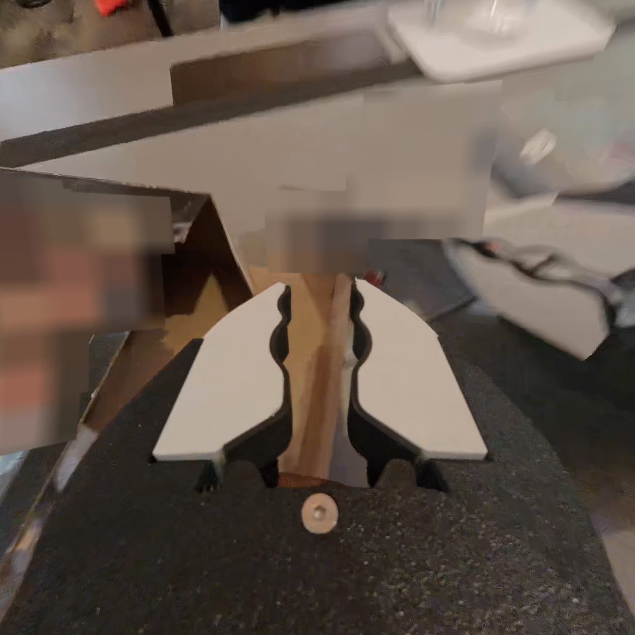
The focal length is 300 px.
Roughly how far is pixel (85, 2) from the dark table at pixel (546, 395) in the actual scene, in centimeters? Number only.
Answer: 377.6
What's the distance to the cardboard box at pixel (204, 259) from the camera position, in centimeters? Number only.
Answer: 23.7
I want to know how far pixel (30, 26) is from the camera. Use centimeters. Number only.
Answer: 215.3
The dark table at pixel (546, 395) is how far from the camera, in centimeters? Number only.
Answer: 18.5
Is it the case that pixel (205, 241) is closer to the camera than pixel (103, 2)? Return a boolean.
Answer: true
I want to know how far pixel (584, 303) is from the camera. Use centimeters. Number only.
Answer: 12.7
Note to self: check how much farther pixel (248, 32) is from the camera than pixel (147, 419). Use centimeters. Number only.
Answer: 30.8
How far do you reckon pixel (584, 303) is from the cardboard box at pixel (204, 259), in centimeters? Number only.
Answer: 23.5
